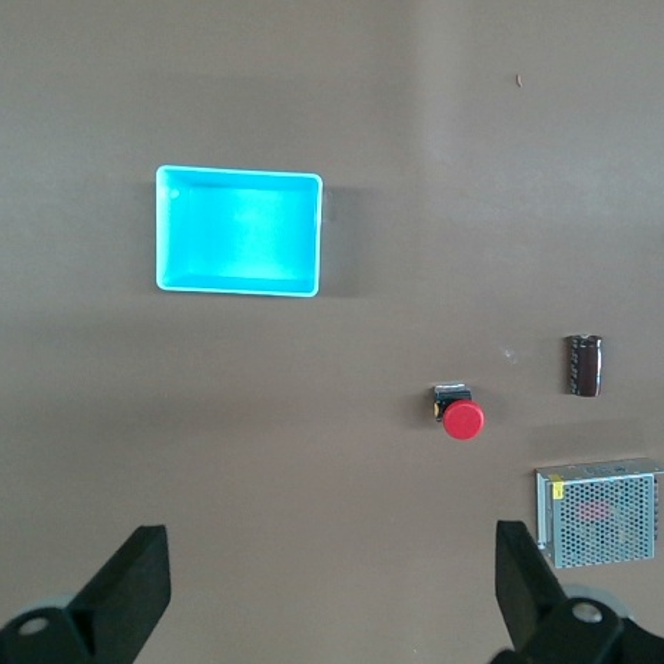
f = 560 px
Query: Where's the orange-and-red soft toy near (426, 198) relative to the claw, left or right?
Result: I can't spot any orange-and-red soft toy.
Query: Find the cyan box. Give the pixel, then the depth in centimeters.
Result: (238, 230), 55.8 centimetres
